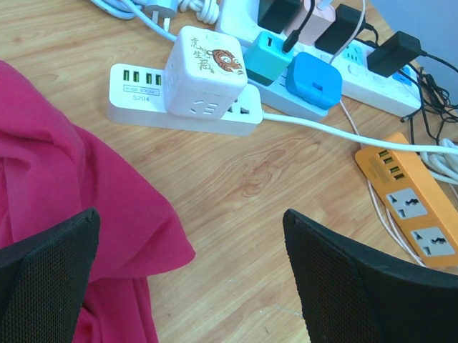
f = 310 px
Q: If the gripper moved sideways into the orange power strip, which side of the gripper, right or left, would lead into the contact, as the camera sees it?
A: right
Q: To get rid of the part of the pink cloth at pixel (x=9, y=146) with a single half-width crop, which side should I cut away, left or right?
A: left
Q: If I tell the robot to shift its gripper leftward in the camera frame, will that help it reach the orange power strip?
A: no
